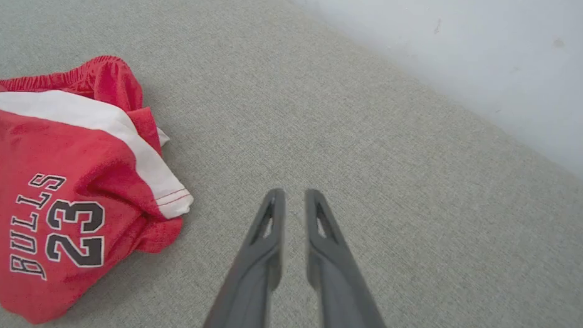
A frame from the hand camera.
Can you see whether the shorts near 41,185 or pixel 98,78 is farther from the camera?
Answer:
pixel 98,78
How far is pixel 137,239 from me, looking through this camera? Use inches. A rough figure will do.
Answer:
8 in
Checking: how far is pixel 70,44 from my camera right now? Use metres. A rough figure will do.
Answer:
0.34 m
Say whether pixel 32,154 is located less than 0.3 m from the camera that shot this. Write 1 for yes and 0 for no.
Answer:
1
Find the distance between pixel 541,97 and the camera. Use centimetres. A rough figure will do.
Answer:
35 cm
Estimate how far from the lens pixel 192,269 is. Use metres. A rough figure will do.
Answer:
0.21 m
